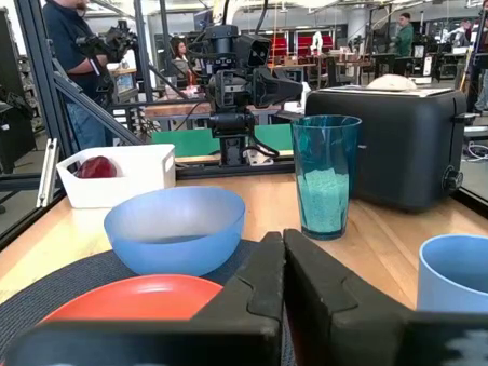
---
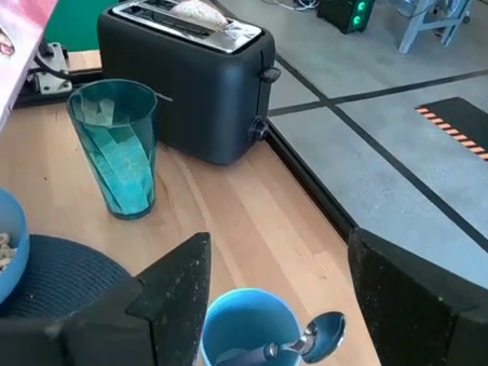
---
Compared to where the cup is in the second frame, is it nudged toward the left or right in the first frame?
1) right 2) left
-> 1
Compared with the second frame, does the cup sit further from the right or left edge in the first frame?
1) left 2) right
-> 1
